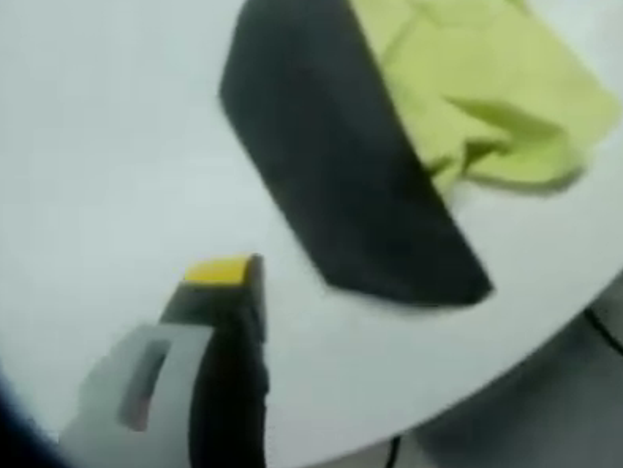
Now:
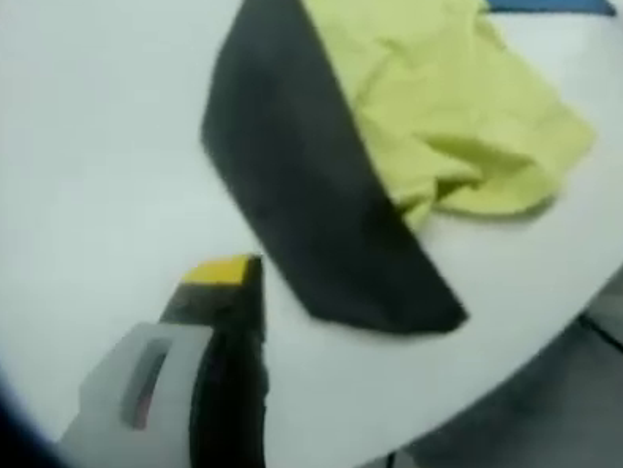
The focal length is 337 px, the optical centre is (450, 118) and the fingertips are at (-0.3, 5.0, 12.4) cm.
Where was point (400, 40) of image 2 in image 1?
[428, 2]
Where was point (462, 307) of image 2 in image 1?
[487, 277]
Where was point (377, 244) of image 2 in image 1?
[403, 207]
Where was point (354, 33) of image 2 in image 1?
out of view
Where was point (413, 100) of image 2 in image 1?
[441, 61]
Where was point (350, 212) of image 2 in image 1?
[377, 172]
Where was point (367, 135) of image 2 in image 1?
[395, 93]
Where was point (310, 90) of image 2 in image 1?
[337, 47]
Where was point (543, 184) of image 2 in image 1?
[571, 154]
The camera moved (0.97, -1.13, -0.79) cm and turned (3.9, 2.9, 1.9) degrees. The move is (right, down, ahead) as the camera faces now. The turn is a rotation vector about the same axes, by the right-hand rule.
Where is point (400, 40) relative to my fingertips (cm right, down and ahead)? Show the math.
In image 1: (428, 2)
Lens distortion: too large to triangulate
Depth by eye ≈ 32.3 cm
Right of the camera ≈ -4.9 cm
Down from the camera ≈ -7.7 cm
Offset = (right, down, depth) - fingertips = (-4.9, -7.7, 32.3) - (-0.3, 5.0, 12.4) = (-4.6, -12.7, 19.9) cm
Would the fingertips close on that exact spot? no
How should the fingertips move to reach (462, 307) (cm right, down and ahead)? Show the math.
In image 1: (487, 277)
Lens distortion: too large to triangulate
Depth by eye ≈ 20.5 cm
Right of the camera ≈ 0.8 cm
Down from the camera ≈ 12.9 cm
Offset = (right, down, depth) - fingertips = (0.8, 12.9, 20.5) - (-0.3, 5.0, 12.4) = (1.1, 7.9, 8.1) cm
Would the fingertips close on that exact spot? no
